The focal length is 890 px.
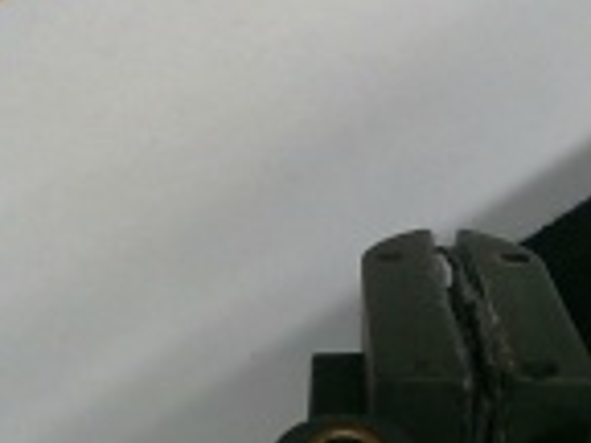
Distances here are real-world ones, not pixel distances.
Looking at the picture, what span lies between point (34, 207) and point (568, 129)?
133mm

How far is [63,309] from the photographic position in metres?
0.211

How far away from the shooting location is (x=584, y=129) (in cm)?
21.7

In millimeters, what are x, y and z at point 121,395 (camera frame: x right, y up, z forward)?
(-38, -39, 199)

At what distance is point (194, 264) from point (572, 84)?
105mm

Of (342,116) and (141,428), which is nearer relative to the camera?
(141,428)

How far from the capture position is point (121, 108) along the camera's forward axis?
0.235m

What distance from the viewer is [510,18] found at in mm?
235

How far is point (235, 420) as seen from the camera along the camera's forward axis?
0.634 feet

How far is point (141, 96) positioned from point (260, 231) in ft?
0.171

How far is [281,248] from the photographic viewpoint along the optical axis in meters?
0.211

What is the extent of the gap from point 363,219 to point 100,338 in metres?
0.066

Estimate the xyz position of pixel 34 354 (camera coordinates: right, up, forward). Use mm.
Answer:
(-59, -30, 206)

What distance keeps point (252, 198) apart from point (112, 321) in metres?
0.044

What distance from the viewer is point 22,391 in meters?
0.203

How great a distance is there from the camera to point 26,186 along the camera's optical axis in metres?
0.228

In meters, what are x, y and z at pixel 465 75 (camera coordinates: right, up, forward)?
(0.044, 0.037, 0.228)

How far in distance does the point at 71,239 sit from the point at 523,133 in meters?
0.113

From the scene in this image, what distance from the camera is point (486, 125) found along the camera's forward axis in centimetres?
22.0
